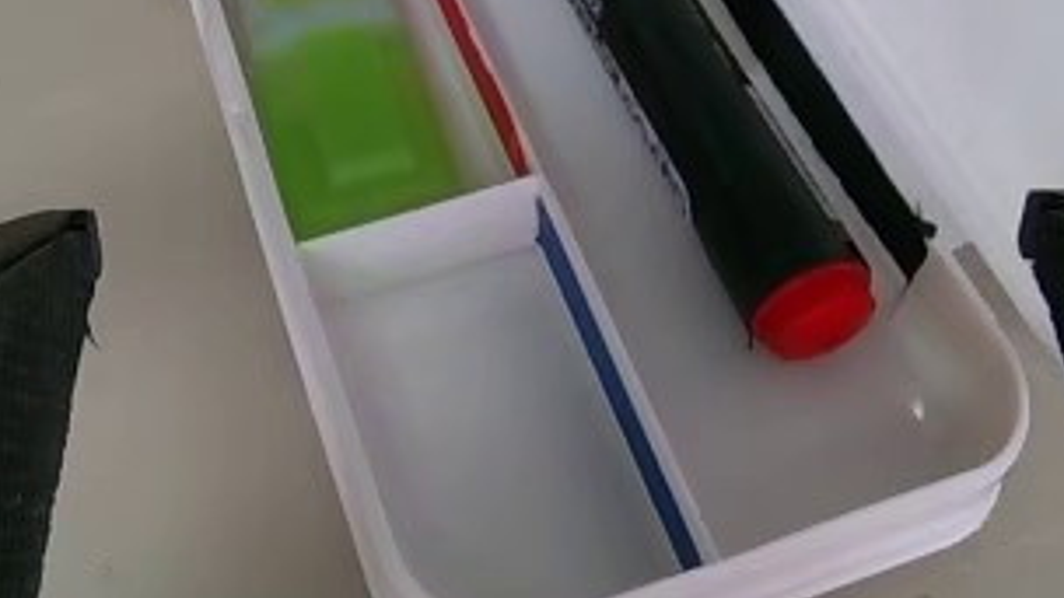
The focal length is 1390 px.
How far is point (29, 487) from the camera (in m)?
0.087
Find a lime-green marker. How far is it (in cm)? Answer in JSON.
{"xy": [348, 113], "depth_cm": 21.2}
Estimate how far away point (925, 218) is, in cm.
20.2
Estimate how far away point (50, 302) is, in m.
0.093
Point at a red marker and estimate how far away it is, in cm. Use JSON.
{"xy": [799, 285], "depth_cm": 18.9}
